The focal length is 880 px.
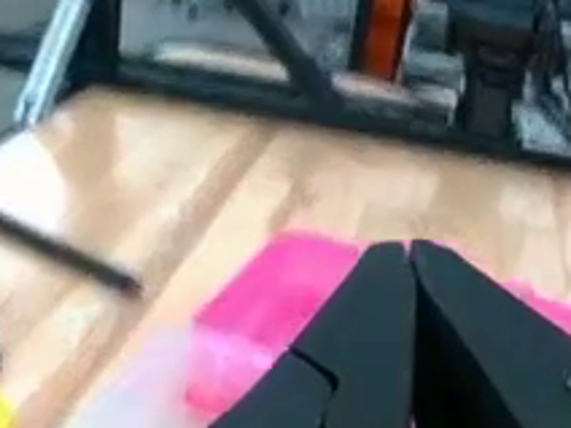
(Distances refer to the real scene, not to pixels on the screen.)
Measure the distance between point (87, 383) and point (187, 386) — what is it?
0.046 m

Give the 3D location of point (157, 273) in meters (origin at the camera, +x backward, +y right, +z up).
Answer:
(-0.492, -0.070, -0.032)

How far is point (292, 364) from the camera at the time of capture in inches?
2.90

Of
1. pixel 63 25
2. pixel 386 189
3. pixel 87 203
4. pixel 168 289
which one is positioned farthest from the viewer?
pixel 63 25

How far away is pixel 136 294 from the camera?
47.3cm

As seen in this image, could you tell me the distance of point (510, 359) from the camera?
7.4cm

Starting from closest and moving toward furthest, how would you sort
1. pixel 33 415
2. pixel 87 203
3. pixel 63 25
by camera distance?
1. pixel 33 415
2. pixel 87 203
3. pixel 63 25

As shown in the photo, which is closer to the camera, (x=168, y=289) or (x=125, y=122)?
(x=168, y=289)

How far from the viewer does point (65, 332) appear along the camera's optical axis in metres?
0.434

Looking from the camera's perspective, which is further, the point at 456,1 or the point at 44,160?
the point at 456,1

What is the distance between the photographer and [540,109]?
28.54 inches

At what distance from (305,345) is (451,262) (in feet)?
0.092

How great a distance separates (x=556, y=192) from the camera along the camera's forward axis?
0.654 metres

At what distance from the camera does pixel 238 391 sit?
37.0 centimetres

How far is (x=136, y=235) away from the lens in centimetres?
53.0

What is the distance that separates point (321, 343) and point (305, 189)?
1.753 ft

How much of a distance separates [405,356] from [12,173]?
0.543m

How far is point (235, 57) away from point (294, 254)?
1.228ft

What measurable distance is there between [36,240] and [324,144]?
264mm

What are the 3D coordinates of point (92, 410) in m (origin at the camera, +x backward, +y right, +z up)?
(-0.386, -0.082, -0.083)

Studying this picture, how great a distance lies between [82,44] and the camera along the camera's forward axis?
0.731m

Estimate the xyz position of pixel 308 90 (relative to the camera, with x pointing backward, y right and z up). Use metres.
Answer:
(-0.728, 0.019, 0.105)

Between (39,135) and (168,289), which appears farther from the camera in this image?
(39,135)
